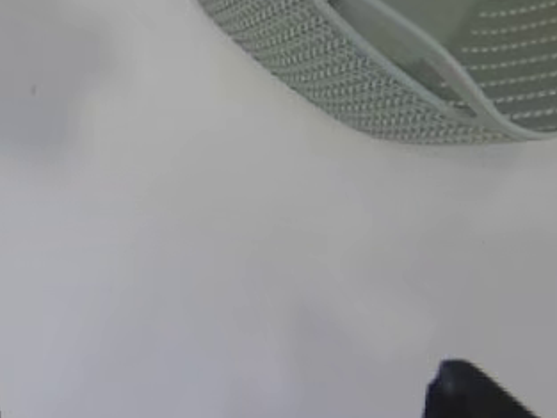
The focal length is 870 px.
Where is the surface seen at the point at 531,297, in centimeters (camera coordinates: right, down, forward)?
(11.5, 4.1, 41.1)

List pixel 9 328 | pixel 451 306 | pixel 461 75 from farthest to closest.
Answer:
pixel 451 306 → pixel 9 328 → pixel 461 75

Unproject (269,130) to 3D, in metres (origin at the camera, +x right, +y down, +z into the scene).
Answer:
(-0.004, -0.032, 0.352)

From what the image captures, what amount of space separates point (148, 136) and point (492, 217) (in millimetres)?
169

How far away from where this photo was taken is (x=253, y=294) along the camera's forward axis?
34.1 cm

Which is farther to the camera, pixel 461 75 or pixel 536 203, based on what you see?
pixel 536 203

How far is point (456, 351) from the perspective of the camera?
0.387m

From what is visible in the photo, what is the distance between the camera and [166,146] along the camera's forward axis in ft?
1.077

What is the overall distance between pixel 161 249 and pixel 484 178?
0.532 feet

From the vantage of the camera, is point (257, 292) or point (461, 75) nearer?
point (461, 75)

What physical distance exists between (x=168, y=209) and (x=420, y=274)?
12.0 centimetres

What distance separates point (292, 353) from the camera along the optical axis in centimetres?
34.7

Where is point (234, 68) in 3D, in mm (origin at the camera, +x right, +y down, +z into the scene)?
(-18, -56, 346)

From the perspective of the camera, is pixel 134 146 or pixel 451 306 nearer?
pixel 134 146

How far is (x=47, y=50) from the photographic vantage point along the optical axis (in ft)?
1.013

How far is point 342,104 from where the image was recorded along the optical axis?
33.5 cm

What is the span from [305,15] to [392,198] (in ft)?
0.383

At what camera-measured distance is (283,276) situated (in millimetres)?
348

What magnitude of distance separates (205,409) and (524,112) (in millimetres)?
162

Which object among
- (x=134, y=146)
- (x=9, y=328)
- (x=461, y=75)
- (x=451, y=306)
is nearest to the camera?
(x=461, y=75)

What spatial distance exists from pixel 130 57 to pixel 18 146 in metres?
0.056

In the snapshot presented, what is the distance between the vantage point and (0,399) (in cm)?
28.9

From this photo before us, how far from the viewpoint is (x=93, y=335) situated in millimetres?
306
